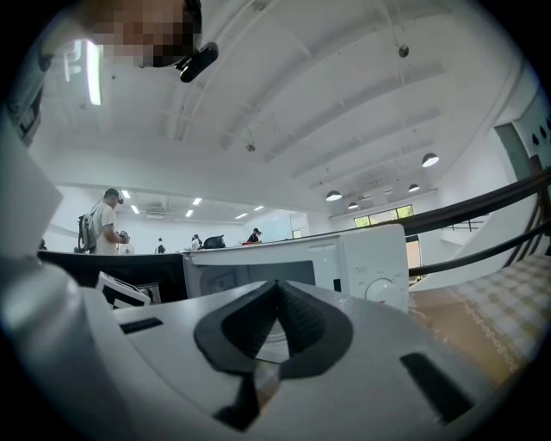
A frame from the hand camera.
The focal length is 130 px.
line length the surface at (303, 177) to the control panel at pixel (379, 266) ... 5.36 metres
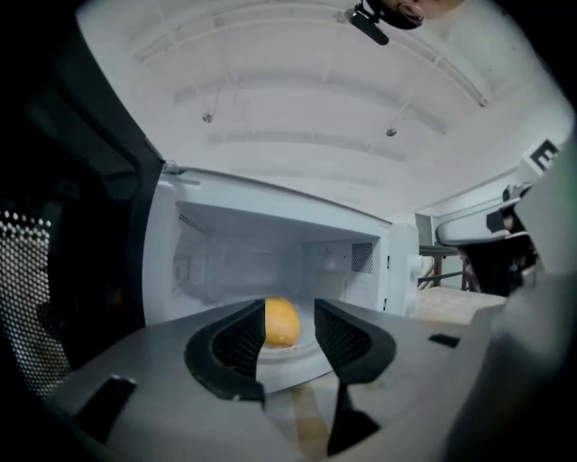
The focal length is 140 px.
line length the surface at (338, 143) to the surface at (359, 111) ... 1.00 metres
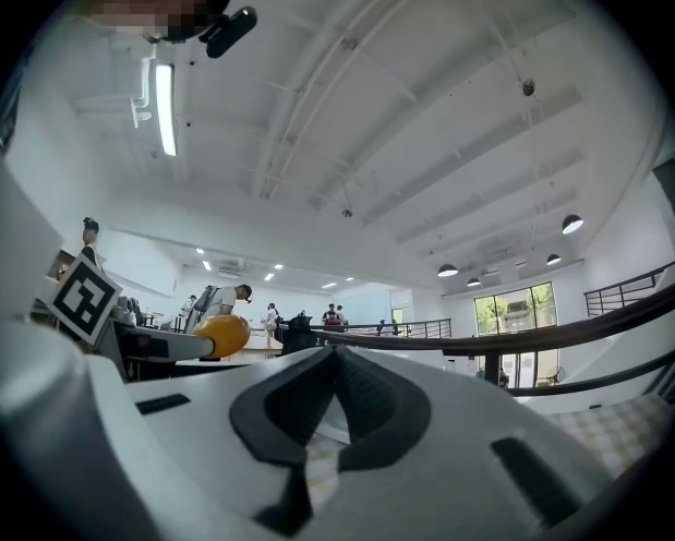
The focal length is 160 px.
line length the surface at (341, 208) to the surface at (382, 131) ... 1.95 metres
